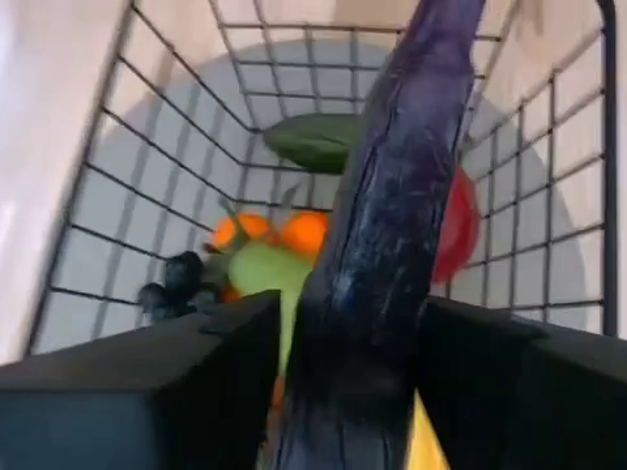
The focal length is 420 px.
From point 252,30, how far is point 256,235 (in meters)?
0.202

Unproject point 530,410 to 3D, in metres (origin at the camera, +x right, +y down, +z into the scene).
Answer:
(0.031, 0.025, 0.060)

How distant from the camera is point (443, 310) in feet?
0.282

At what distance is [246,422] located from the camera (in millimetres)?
73

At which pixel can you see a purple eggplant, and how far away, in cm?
[399,170], 9.0 cm

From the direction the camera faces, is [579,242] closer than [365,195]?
No

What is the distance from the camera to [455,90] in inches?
3.64

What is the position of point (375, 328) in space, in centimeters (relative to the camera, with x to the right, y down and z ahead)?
(1.3, 2.0, 8.9)

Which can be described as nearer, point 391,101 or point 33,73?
point 391,101

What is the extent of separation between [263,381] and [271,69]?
309 mm

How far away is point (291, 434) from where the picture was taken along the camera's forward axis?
91mm

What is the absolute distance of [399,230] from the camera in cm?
9.0

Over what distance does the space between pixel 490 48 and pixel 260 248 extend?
0.238 metres

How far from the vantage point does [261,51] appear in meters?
0.352

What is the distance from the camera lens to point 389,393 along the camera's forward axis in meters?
0.090

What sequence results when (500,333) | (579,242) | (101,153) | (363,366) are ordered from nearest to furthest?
(500,333) < (363,366) < (579,242) < (101,153)

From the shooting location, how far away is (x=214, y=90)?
344mm

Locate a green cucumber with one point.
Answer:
(321,137)

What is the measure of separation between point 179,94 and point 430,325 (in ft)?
1.066
